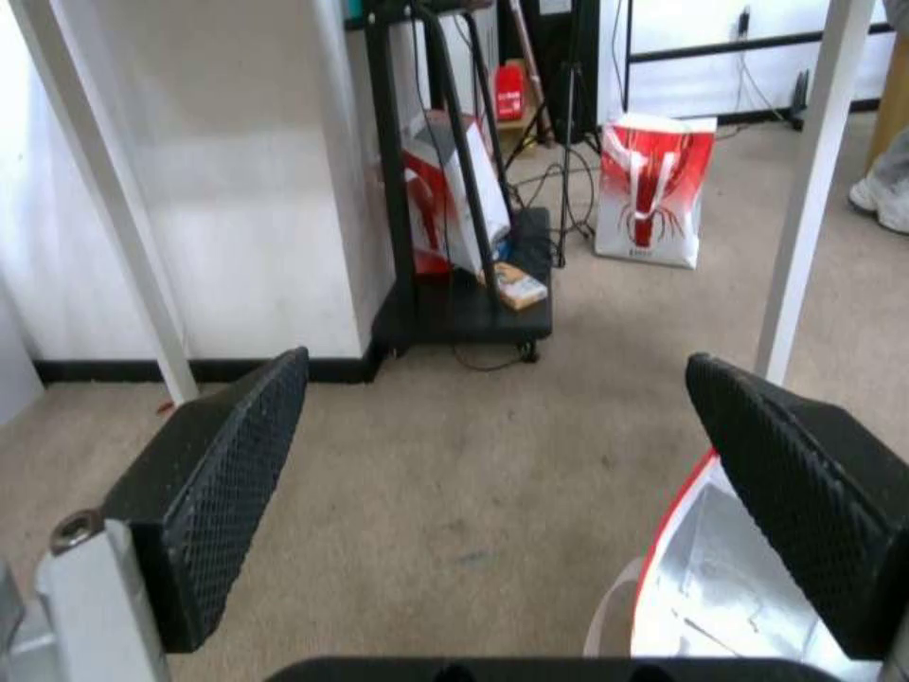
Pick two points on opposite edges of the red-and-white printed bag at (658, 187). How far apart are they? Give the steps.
True size ≈ 27.1 cm
Edges: (598, 179), (702, 193)
Size in the image = √((702 - 598)² + (193 - 179)²) = 105 px
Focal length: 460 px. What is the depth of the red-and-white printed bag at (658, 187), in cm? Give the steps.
Distance from the camera = focal length · true size / size in the image = 460 · 27.1 / 105 = 118.7 cm
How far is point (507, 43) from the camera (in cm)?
256.3
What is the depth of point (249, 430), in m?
0.088
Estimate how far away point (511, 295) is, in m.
1.056
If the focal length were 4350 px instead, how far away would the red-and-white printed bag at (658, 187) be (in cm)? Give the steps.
Distance from the camera = focal length · true size / size in the image = 4350 · 27.1 / 105 = 1122.7 cm
